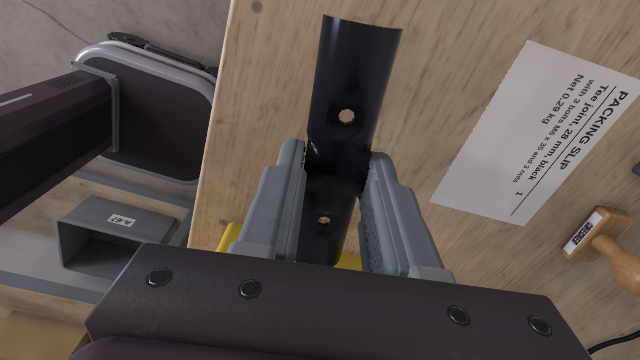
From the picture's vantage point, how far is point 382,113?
0.788ft

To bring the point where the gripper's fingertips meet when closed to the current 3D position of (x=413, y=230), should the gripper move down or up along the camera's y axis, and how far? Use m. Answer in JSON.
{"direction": "down", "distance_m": 0.022}

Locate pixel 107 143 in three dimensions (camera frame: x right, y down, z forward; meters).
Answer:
(-0.671, -0.115, 0.940)

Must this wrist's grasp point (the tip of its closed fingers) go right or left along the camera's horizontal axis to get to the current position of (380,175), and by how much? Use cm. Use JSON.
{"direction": "right", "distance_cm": 1.9}

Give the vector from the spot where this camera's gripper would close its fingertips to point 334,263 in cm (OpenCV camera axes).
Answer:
(0.2, 5.6, 2.8)

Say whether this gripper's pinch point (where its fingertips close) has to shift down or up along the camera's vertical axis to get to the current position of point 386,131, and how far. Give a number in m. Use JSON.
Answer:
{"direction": "up", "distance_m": 0.035}

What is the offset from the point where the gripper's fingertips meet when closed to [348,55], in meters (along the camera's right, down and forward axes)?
(0.004, -0.042, -0.041)

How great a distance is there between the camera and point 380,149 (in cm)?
25.7

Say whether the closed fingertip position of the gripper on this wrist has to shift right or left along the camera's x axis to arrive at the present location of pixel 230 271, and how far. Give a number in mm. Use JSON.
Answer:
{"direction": "left", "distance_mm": 26}

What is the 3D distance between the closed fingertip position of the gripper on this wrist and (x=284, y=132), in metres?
0.11

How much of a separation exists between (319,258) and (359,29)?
0.12m

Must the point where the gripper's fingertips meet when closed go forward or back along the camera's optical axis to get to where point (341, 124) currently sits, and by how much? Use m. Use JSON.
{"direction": "back", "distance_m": 0.023}

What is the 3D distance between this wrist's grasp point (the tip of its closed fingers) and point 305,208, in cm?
2.6

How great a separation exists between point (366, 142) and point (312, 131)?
0.03 meters

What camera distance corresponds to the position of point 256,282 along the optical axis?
0.199ft

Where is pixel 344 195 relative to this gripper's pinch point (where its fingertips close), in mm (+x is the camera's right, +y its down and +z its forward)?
(5, 13, -4)

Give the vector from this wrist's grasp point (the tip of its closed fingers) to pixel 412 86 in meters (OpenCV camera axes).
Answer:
(0.064, -0.066, 0.075)

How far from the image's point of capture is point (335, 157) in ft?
0.45

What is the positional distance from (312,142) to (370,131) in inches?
1.06

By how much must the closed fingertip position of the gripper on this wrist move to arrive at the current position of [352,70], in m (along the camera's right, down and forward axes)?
(0.006, -0.037, -0.038)
